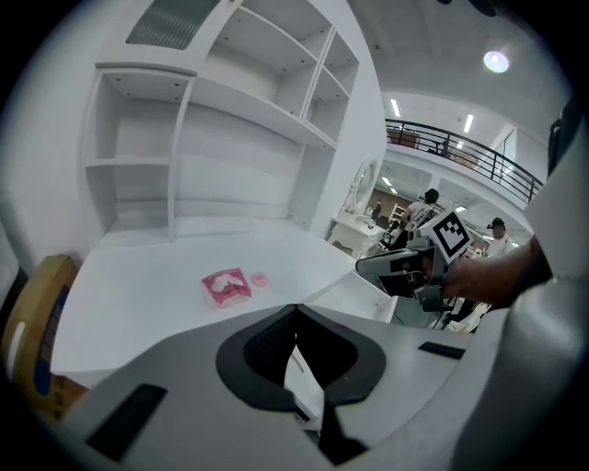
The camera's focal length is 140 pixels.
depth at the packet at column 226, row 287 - 26.6cm
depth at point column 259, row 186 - 75.7cm
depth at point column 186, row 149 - 44.4cm
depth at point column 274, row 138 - 67.4cm
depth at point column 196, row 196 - 56.3cm
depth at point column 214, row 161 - 54.7cm
